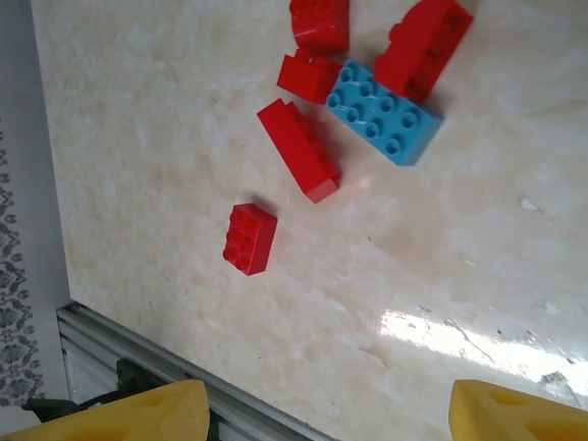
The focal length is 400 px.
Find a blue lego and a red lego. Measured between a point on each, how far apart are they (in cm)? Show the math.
Blue lego: at (394, 124), depth: about 21.9 cm
Red lego: at (424, 41), depth: about 18.9 cm
Offset across the image: about 3.2 cm
Depth offset = 21.9 - 18.9 = 3.0 cm
Distance = sqrt(offset across the image^2 + depth offset^2) = sqrt(3.2^2 + 3.0^2) = 4.4 cm
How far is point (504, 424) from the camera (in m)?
0.07
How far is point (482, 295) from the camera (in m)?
0.23
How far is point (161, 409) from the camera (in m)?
0.07
